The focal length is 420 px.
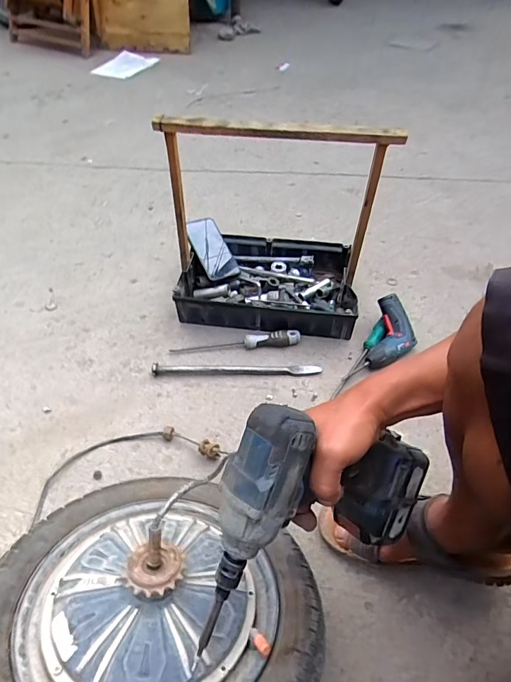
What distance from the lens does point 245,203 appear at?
1.140 metres

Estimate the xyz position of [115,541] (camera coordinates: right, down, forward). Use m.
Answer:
(-0.165, 0.237, 0.491)

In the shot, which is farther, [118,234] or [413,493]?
[118,234]

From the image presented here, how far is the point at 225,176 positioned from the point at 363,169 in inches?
15.53

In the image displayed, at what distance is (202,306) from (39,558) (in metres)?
0.497

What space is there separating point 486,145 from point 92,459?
1.398 metres

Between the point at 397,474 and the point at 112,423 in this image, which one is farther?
the point at 112,423

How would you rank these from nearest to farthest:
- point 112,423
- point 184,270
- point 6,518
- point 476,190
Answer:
point 6,518 → point 112,423 → point 184,270 → point 476,190

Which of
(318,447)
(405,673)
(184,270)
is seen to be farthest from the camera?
(184,270)

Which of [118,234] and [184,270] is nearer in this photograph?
[184,270]

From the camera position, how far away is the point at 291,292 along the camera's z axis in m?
0.898

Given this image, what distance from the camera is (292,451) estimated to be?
0.333m

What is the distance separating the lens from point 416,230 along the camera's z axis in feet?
3.496

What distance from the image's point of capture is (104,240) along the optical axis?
104.0cm

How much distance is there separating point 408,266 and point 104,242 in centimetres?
74.6

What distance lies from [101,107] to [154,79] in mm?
225

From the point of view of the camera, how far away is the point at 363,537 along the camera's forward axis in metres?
0.453

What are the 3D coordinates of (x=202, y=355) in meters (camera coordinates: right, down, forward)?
(-0.106, 0.029, 0.830)

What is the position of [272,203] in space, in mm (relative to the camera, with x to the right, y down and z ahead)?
(48, -378, 1144)

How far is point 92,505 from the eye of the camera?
0.550m

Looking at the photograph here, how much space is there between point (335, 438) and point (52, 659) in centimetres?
33.4

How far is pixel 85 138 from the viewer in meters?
1.256

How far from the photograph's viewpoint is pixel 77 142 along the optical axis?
124.4cm
